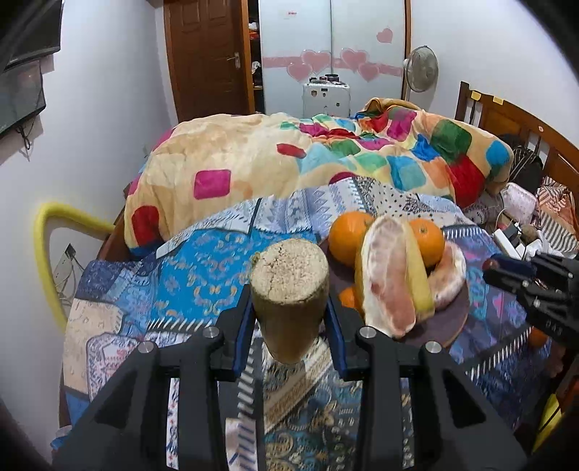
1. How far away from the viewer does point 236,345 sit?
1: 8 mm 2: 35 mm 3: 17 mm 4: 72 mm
4
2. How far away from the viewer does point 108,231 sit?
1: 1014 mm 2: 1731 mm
1
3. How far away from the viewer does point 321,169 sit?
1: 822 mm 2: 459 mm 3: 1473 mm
2
